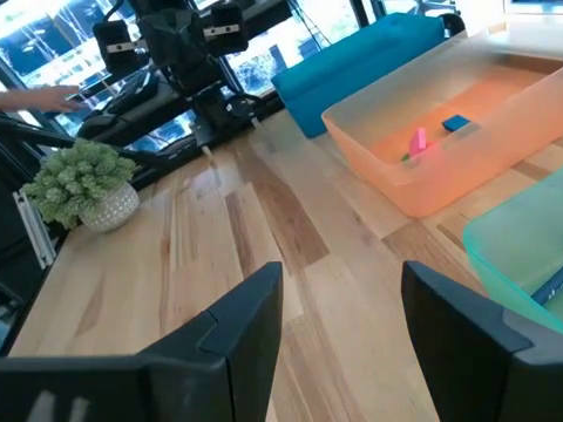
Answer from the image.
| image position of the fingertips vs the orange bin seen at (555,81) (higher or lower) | lower |
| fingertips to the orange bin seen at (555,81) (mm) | 299 |
